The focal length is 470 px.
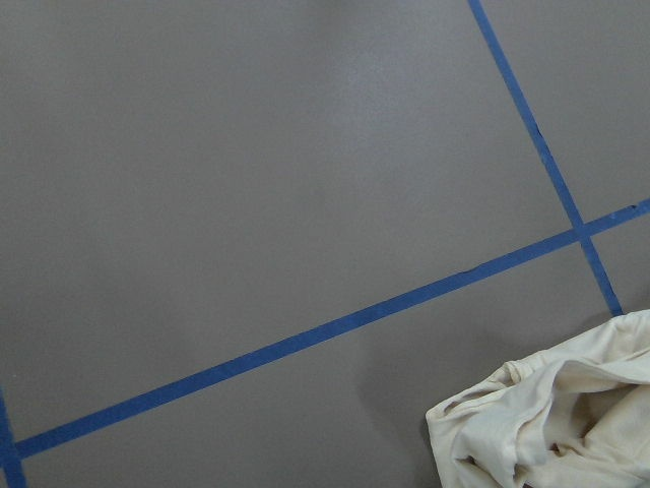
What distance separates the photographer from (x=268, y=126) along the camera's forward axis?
325 mm

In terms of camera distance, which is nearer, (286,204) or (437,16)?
(286,204)

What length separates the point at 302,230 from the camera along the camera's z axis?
0.316 metres

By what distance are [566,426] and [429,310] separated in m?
0.114

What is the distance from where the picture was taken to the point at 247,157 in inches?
12.55

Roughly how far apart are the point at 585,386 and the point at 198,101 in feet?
1.033

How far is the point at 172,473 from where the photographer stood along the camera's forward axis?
0.909ft

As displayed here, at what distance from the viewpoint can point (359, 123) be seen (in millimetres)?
336

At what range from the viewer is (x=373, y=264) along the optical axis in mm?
319

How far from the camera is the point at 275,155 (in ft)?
1.057

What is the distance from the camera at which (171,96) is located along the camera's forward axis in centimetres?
31.8

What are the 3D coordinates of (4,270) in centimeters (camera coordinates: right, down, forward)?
(-19.3, 1.4, 28.3)

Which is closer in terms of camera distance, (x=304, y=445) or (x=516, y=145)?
(x=304, y=445)

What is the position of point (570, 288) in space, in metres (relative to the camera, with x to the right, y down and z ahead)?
(0.176, 0.030, 0.339)

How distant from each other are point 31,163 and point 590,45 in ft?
1.388

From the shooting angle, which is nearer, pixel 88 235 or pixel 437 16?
pixel 88 235

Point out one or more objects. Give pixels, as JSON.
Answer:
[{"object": "shirt", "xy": [548, 426]}]

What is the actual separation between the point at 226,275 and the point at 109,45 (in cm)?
17.5
